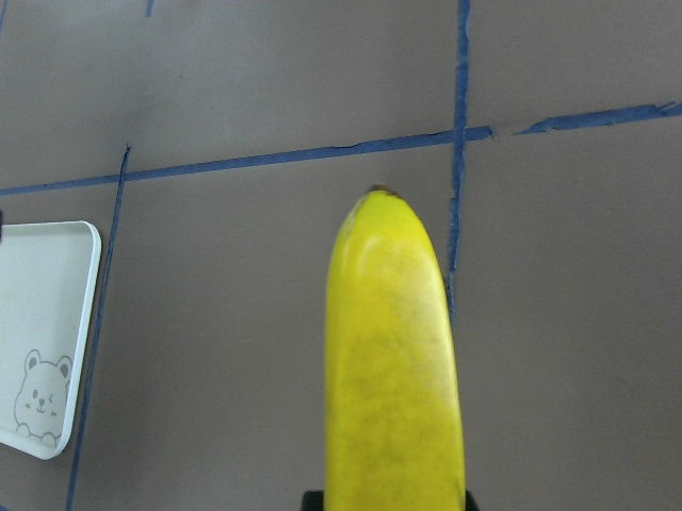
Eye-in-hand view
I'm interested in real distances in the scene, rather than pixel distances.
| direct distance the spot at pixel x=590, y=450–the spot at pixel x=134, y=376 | 16.4 inches |
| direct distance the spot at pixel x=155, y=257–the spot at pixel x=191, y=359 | 4.8 inches |
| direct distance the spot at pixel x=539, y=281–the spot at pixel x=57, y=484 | 21.4 inches |
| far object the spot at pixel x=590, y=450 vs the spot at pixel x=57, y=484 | the spot at pixel x=57, y=484 |
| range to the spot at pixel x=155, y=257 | 20.5 inches |
